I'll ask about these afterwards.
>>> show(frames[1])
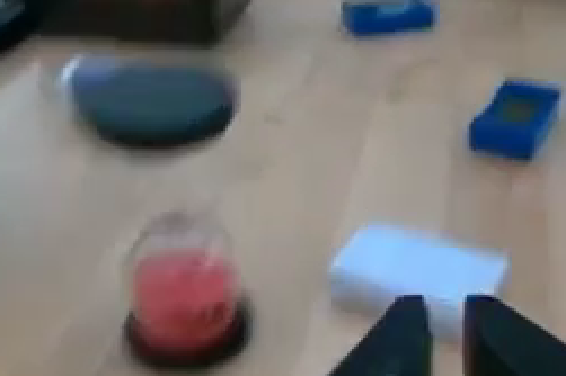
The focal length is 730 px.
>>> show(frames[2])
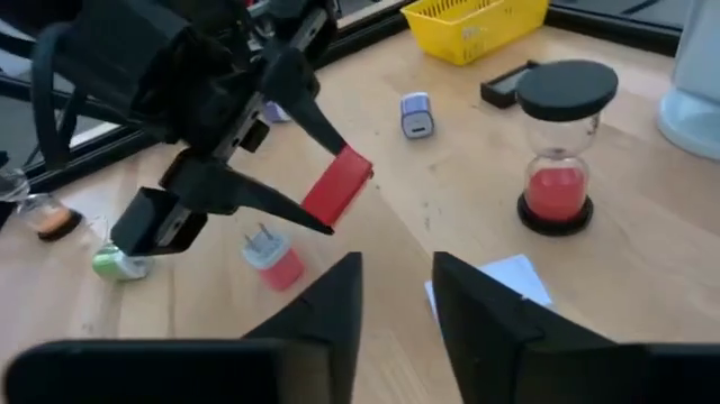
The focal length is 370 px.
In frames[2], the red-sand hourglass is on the right.
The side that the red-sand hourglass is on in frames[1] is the left.
